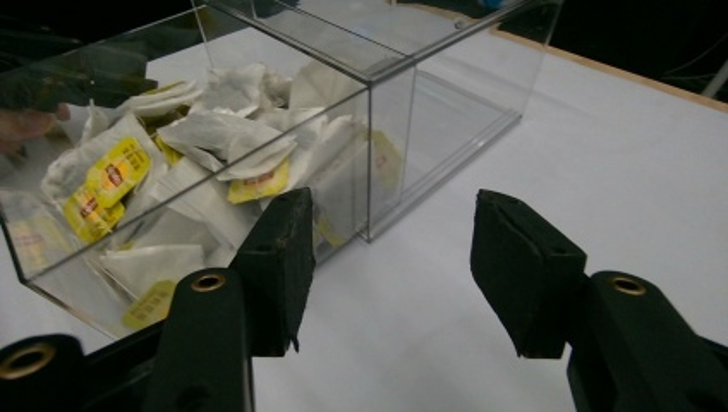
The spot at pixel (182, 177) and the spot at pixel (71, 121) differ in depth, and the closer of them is the spot at pixel (182, 177).
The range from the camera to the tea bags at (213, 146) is 17 cm.
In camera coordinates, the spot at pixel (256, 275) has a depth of 7 cm.
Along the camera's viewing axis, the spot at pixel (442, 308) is 20 cm out.
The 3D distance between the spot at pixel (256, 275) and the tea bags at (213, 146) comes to 12 cm.
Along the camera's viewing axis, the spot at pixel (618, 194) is 26 cm out.
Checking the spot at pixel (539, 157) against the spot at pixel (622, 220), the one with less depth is the spot at pixel (622, 220).
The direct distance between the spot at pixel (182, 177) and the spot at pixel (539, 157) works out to 25 cm.
